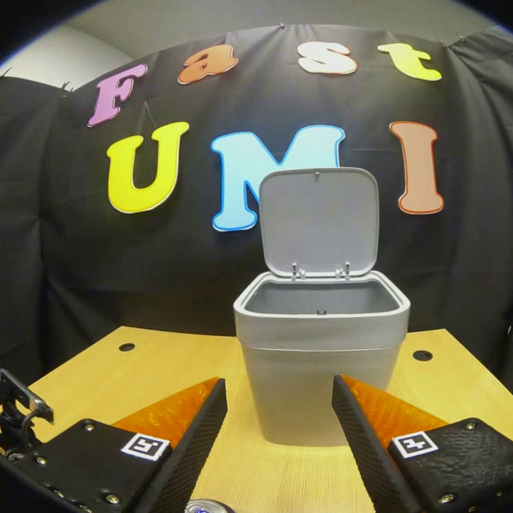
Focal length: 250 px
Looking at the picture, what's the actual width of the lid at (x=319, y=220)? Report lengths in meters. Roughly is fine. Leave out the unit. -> 0.19
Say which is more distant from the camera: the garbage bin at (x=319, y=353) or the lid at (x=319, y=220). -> lid
